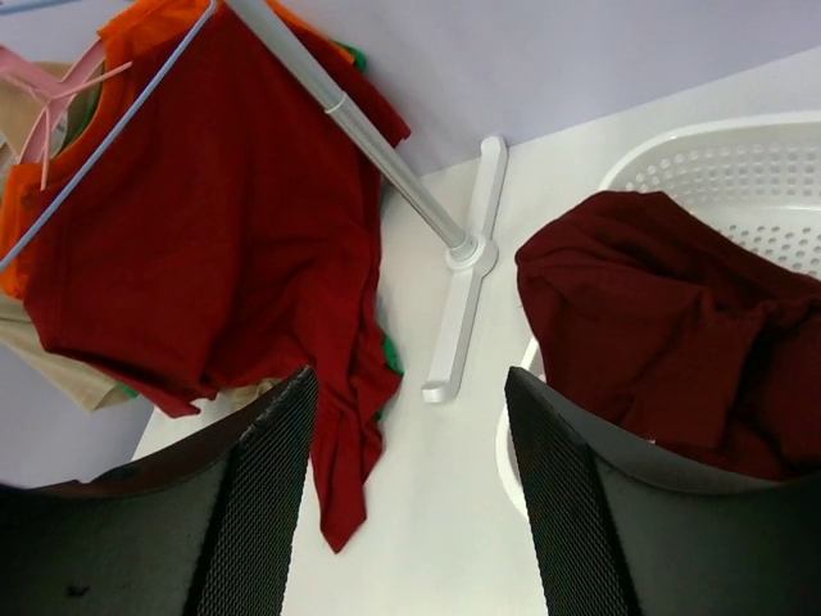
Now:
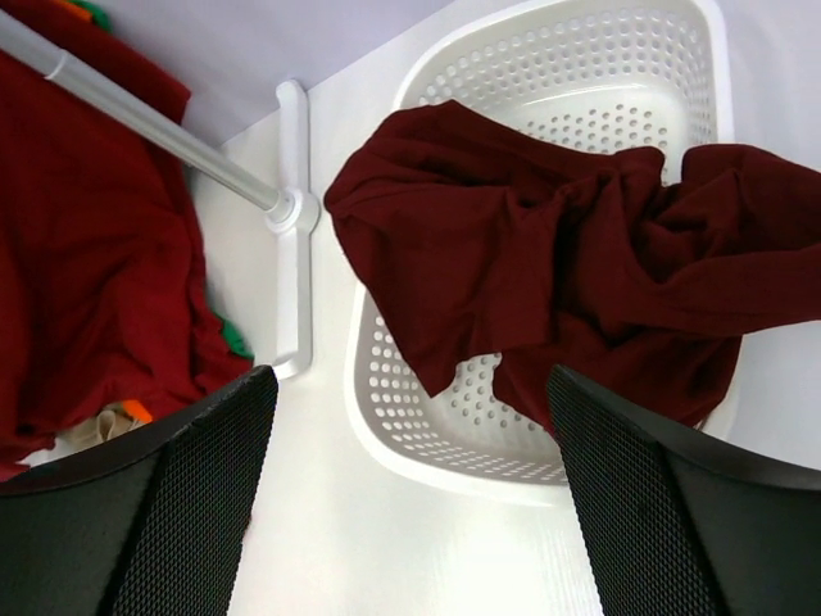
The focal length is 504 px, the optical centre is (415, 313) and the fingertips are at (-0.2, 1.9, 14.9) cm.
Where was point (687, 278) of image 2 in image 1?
out of view
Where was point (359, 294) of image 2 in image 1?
[531, 349]
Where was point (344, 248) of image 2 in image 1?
[524, 302]
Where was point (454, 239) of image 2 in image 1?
[636, 322]
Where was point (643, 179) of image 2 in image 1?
out of view
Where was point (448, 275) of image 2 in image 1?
[618, 353]
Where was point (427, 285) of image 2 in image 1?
[595, 357]
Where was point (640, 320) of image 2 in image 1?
out of view
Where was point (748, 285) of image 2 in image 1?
out of view
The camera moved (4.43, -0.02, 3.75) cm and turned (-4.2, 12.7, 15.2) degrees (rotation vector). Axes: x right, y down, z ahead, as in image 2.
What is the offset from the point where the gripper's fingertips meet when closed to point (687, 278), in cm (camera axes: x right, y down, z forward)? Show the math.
In image 1: out of view, so can't triangulate
Depth ≈ 21.1 cm
Right of the camera = (x - centre x) * depth / focal length = (687 - 415) * 21.1 / 504 = 11.4 cm
Down from the camera = (y - centre y) * depth / focal length = (278 - 313) * 21.1 / 504 = -1.5 cm
From the fingertips = (right, down, depth) - fingertips = (11.4, -1.5, 21.1) - (-0.2, 1.9, 14.9) = (11.6, -3.4, 6.2) cm
Between the fingers? no
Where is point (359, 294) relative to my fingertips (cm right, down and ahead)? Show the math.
In image 1: (531, 349)
Lens distortion: small
With the camera's turn undone = (531, 349) rotated by (4.2, -12.7, -15.2) degrees = (419, 296)
Parallax in x = 419 - 359 = 60 px
Pixels from centre = 419 - 415 = 4 px
Depth = (focal length * move right - pixels from centre * move ahead) / parallax = (504 * 4.43 - 4 * 3.75) / 60 = (2232.72 - 15) / 60 = 2217.72 / 60 = 37.0 cm
Right of the camera = (x - centre x) * depth / focal length = (359 - 415) * 37.0 / 504 = -4.1 cm
Down from the camera = (y - centre y) * depth / focal length = (294 - 313) * 37.0 / 504 = -1.4 cm
From the fingertips = (right, down, depth) - fingertips = (-4.1, -1.4, 37.0) - (-0.2, 1.9, 14.9) = (-3.9, -3.3, 22.1) cm
Between the fingers? no
